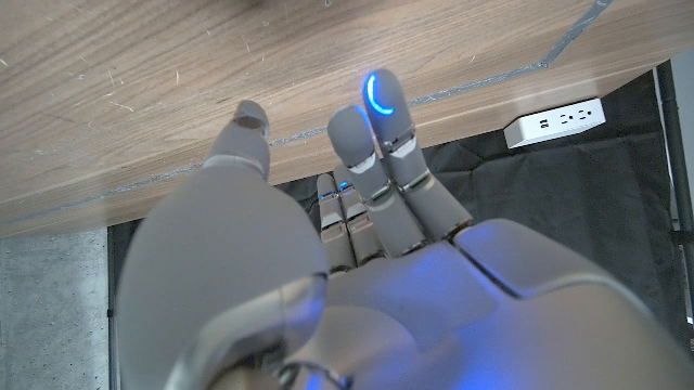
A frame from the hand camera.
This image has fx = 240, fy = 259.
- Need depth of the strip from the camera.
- 462 millimeters.
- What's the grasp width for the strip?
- 51 millimeters.
